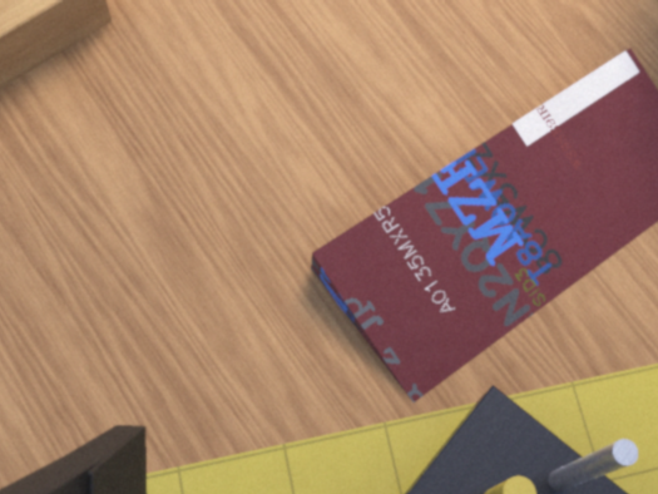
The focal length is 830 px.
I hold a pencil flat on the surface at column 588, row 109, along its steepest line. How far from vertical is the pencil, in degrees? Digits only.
76
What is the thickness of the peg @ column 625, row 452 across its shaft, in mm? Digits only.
6
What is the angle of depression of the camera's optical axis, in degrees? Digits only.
67
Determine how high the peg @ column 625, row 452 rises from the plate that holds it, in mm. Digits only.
48
